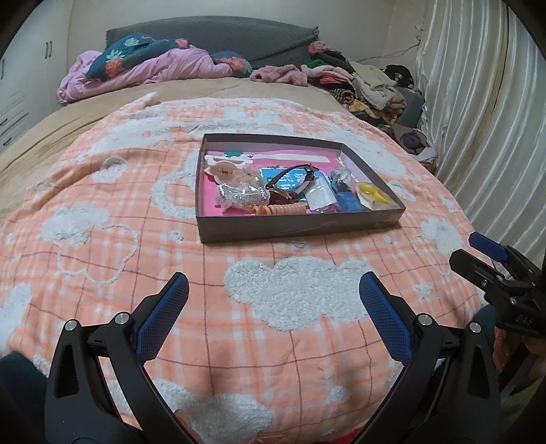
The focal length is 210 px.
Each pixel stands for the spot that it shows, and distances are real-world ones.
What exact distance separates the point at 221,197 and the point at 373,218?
20.8cm

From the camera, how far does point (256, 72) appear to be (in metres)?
1.201

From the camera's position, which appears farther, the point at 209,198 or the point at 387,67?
the point at 387,67

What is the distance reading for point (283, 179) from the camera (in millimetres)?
340

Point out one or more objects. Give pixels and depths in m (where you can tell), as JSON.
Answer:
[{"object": "shallow box", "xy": [300, 229], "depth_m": 0.247}, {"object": "orange plaid blanket", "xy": [102, 239], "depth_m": 0.191}, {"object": "orange coil tie", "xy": [283, 209]}]

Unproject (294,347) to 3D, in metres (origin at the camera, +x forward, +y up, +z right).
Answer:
(0.165, -0.118, 0.020)

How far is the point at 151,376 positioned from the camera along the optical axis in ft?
0.390

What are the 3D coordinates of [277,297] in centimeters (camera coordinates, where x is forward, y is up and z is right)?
(20.0, -8.0, 0.5)

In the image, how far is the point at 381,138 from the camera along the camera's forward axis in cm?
67.2

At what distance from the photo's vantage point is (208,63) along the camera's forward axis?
1.121 m

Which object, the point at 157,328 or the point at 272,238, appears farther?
the point at 272,238

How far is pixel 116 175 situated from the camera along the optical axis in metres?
0.283

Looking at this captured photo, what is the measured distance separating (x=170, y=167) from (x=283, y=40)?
1996mm

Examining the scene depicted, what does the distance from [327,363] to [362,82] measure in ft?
6.348

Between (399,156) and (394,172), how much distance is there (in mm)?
153

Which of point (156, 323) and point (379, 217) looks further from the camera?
point (379, 217)

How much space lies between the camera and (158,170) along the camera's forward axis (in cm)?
30.4

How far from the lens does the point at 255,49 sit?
4.891 ft
